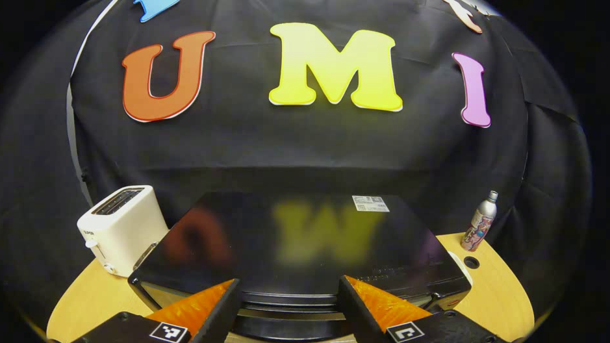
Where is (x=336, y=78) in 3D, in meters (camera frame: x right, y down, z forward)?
(0.078, -0.253, 0.449)

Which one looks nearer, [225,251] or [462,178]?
[225,251]

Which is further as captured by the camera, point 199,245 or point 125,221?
point 125,221

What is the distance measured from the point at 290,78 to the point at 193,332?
0.507 m

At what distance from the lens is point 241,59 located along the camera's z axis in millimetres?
420

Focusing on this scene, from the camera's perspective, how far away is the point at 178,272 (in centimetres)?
12.9

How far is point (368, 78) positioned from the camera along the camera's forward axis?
0.453 metres

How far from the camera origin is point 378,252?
0.169m

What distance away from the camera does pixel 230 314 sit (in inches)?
3.59

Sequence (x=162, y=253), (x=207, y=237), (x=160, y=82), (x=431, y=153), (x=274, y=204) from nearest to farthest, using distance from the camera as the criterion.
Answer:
(x=162, y=253)
(x=207, y=237)
(x=274, y=204)
(x=160, y=82)
(x=431, y=153)

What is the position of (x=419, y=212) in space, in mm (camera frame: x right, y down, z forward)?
(349, 127, 546)

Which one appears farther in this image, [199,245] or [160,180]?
[160,180]

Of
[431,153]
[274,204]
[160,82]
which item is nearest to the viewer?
[274,204]

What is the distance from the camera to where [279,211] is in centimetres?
23.9

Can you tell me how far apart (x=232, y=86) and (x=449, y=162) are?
62.4 cm

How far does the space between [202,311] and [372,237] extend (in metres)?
0.169

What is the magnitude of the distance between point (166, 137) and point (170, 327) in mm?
517

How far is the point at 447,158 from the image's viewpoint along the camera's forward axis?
503 millimetres

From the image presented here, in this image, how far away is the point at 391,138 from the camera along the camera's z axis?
487mm

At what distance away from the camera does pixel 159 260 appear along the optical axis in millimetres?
138

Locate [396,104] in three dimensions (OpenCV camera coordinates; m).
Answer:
(0.232, -0.199, 0.468)

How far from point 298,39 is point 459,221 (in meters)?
0.790

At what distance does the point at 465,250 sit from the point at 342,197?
41.7cm
